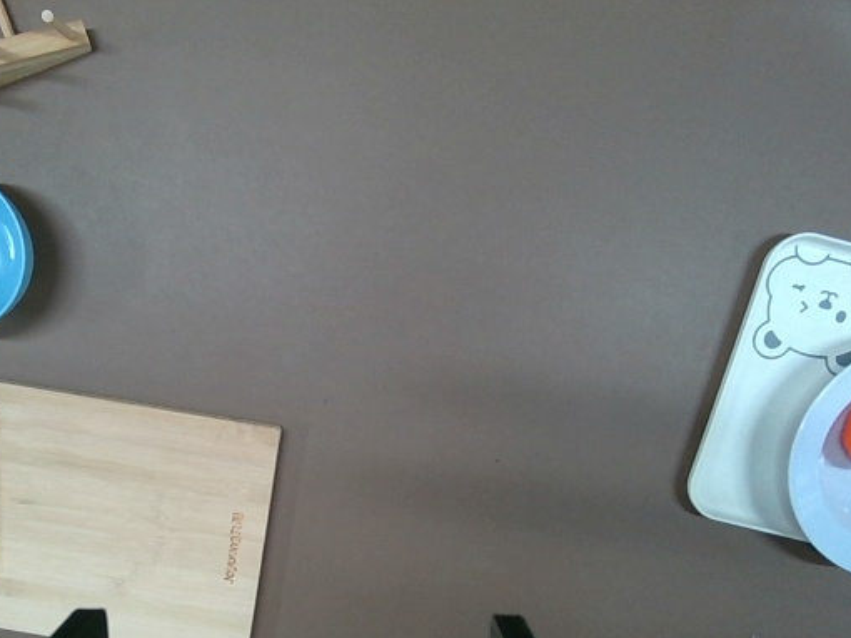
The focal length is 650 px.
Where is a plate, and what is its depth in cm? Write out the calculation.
Pixel: (826, 481)
Opposite edges: (829, 383), (829, 560)
Apparent size = 560 - 383 = 177 px
Real size ~ 16.2 cm
Distance from the camera = focal length * real size / apparent size = 650 * 16.2 / 177 = 59.5 cm
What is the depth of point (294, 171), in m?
0.56
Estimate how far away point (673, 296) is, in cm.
57.1
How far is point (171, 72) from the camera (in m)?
0.54
